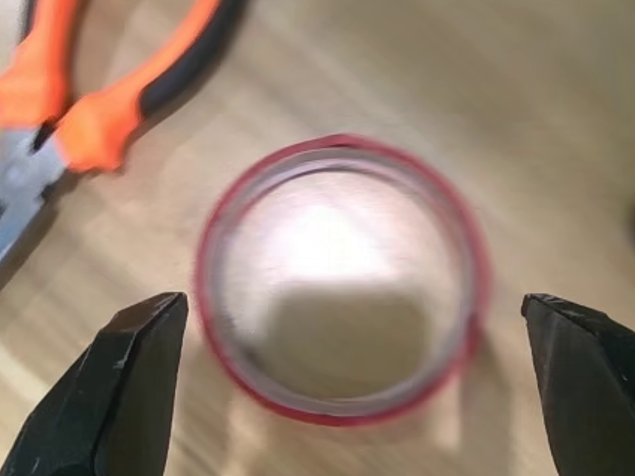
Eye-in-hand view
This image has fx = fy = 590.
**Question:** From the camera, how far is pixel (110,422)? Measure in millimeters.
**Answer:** 82 millimeters

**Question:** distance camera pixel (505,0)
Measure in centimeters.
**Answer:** 19.5 centimeters

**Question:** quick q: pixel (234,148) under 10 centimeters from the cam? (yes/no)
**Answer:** No

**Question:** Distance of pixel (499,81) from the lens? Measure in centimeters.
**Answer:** 19.1 centimeters

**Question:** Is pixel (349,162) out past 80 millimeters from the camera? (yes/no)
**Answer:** Yes

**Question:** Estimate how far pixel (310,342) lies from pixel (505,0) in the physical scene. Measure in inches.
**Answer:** 4.9 inches

